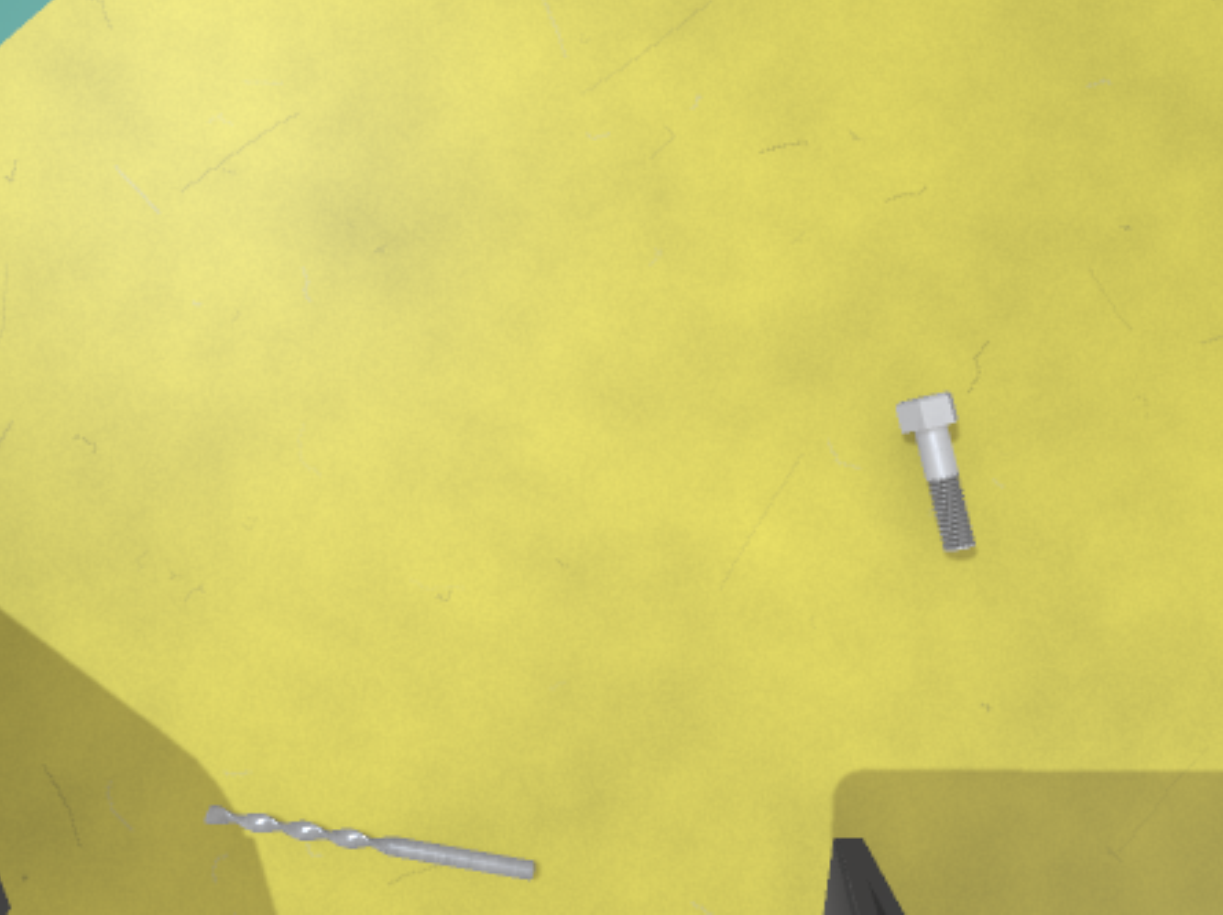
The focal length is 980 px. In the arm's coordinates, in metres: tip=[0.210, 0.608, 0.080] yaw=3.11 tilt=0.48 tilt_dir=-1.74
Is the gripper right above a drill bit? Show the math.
Drill bit: pixel (380, 844)
Going straight down, the gripper lands at: (450, 750)
Offset right in the picture ≈ -0.013 m
Offset up in the picture ≈ -0.015 m
Picture right, in the arm's axes = (cos(yaw), sin(yaw)) = (cos(3.11), sin(3.11)) = (-1.000, 0.032)
Picture up, in the arm's axes = (-sin(yaw), cos(yaw)) = (-0.032, -1.000)
Move = offset right × picture right + offset up × picture up = -0.013 × (-1.000, 0.032) + (-0.015) × (-0.032, -1.000) = (0.013, 0.015) m
Goal = tip + move = (0.210, 0.608) + (0.013, 0.015) = (0.223, 0.623) m
Length of the move = √(0.013² + 0.015²) = 0.01985 m
Lined up (within 0.02 m)? 0.01985 < 0.02, so yes
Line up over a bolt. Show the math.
Bolt: pixel (938, 462)
Going straight down, the gripper lands at: (450, 750)
Offset right in the picture ≈ 0.087 m
Offset up in the picture ≈ 0.052 m
Picture right, in the arm's axes = (cos(yaw), sin(yaw)) = (cos(3.11), sin(3.11)) = (-1.000, 0.032)
Picture up, in the arm's axes = (-sin(yaw), cos(yaw)) = (-0.032, -1.000)
Move = offset right × picture right + offset up × picture up = 0.087 × (-1.000, 0.032) + 0.052 × (-0.032, -1.000) = (-0.089, -0.049) m
Goal = tip + move = (0.210, 0.608) + (-0.089, -0.049) = (0.121, 0.559) m
Length of the move = √((-0.089)² + (-0.049)²) = 0.102 m
Lined up to begin with (within 0.02 m)? 0.102 ≥ 0.02, so no
